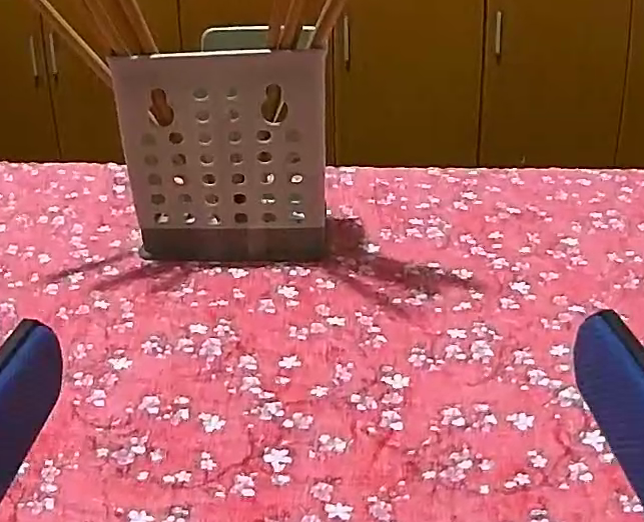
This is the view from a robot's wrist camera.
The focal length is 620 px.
Looking through the camera, point (x=464, y=411) is about 0.29m away.
Point (x=41, y=473) sits 0.25m from the camera.
The image puts point (x=150, y=483) at a depth of 0.25m.
